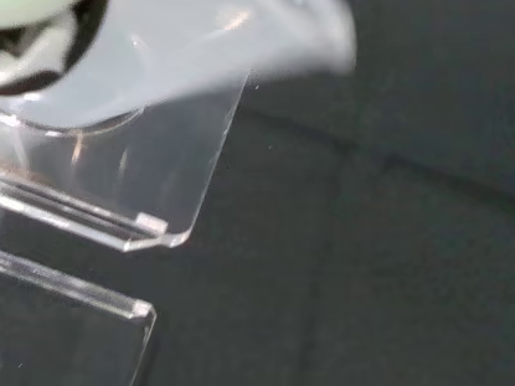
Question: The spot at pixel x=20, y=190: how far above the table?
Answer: 18.3cm

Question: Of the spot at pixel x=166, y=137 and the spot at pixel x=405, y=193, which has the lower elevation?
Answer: the spot at pixel x=405, y=193

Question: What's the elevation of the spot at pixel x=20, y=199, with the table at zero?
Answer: 18.1cm

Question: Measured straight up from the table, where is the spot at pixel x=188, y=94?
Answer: 18.7cm

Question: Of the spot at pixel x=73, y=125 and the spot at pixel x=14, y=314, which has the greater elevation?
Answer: the spot at pixel x=73, y=125

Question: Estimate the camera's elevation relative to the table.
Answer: 31.5cm

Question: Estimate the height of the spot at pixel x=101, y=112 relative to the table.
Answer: 18.8cm

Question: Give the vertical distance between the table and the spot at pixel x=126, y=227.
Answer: 18.5cm

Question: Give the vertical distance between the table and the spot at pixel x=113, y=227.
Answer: 18.4cm

